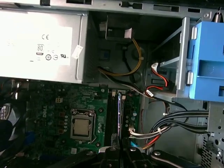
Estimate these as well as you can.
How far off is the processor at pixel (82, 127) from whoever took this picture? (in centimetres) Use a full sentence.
The distance from the camera to the processor at pixel (82, 127) is 29.4cm.
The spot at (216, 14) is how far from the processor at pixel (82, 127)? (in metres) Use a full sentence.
The segment joining the processor at pixel (82, 127) and the spot at (216, 14) has a length of 0.281m.
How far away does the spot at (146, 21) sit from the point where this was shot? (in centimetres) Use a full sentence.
Along the camera's viewing axis, the spot at (146, 21) is 17.2cm out.
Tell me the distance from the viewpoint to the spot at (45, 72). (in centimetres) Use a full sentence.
Measured from the camera, the spot at (45, 72) is 15.7cm away.
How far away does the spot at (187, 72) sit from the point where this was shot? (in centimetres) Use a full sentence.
Looking through the camera, the spot at (187, 72) is about 15.0cm away.
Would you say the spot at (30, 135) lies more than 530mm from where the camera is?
No
